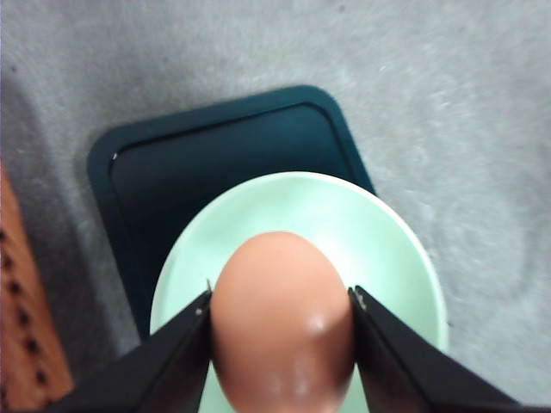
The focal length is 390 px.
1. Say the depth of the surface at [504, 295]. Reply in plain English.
The surface at [504, 295] sits 28.1 centimeters from the camera.
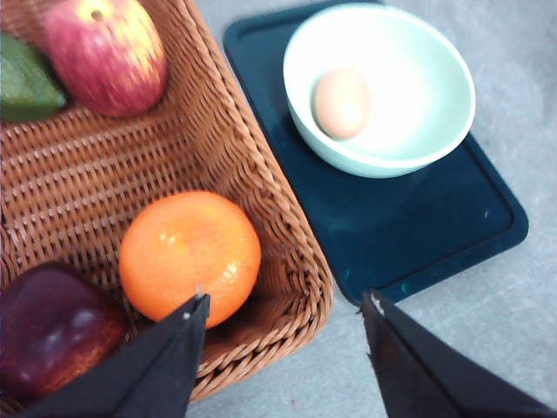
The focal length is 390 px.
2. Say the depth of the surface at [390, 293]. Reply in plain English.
The surface at [390, 293] sits 27.7 centimeters from the camera.
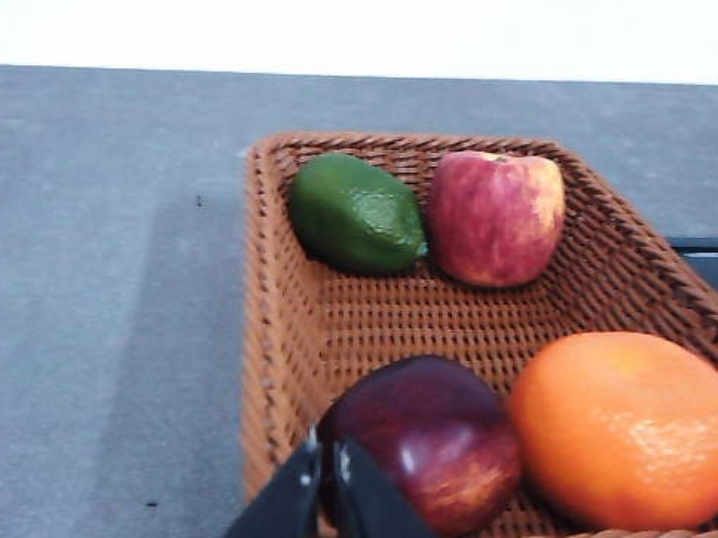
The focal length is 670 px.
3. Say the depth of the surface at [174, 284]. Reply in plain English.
The surface at [174, 284] sits 37.0 centimeters from the camera.
